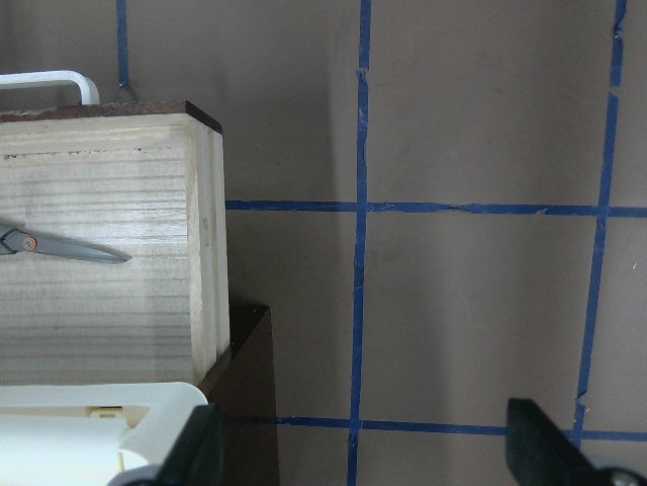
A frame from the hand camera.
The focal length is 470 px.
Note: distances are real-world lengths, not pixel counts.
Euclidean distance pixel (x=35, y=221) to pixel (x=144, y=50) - 8.0 in
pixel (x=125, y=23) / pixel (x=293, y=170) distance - 8.8 in
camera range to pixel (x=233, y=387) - 14.1 in
